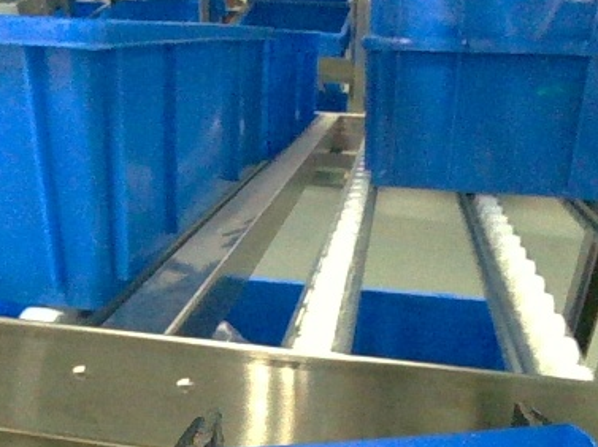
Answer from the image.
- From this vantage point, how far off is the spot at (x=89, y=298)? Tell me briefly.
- About 390 mm.
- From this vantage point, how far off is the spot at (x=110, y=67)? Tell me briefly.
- About 376 mm.
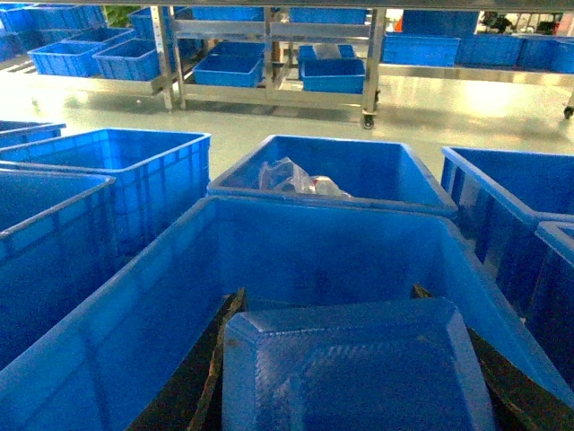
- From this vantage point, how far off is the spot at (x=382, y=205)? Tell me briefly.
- About 478 mm.
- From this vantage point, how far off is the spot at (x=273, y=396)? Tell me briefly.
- About 57 mm.
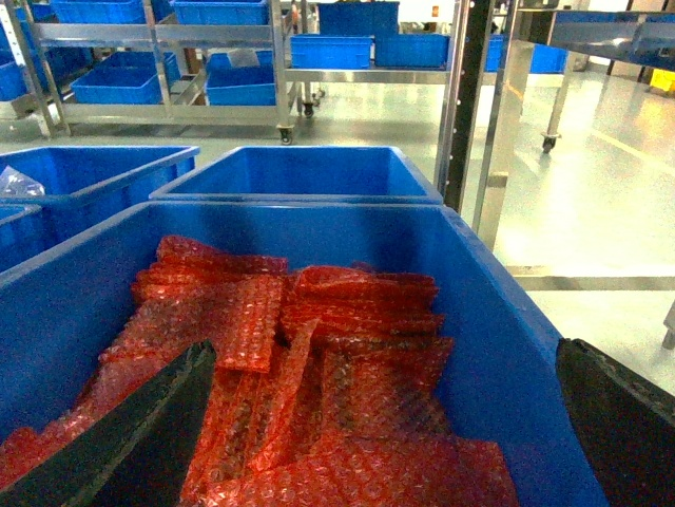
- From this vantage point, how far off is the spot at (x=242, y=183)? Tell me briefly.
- About 852 mm.
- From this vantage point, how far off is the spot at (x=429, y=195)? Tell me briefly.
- About 514 mm.
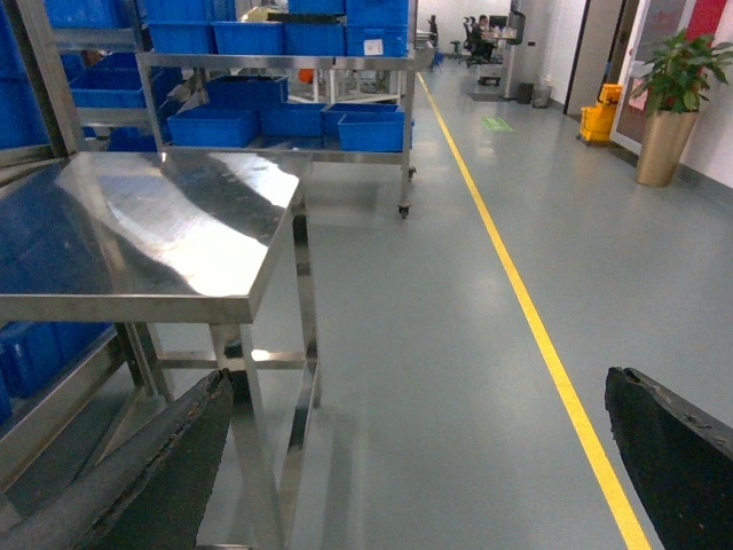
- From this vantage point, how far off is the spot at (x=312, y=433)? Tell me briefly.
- About 1353 mm.
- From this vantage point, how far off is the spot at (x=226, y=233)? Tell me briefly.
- About 677 mm.
